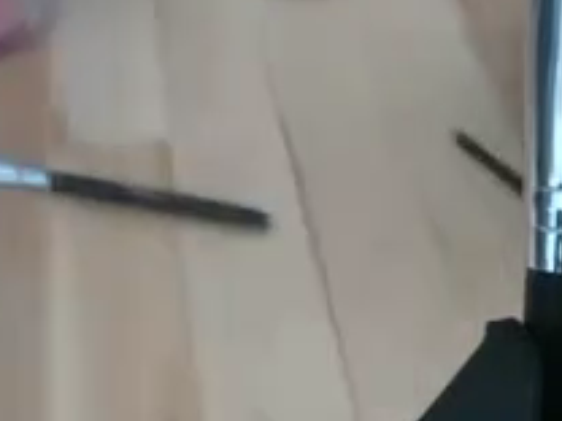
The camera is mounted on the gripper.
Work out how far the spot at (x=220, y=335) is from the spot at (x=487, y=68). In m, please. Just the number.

0.173

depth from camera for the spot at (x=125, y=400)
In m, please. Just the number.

0.292

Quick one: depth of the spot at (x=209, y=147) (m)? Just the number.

0.368

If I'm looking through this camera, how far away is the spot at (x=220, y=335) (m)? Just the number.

0.305

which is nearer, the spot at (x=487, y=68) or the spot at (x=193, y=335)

spot at (x=193, y=335)

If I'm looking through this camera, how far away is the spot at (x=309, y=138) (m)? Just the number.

0.366

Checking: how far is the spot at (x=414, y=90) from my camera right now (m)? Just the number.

0.379

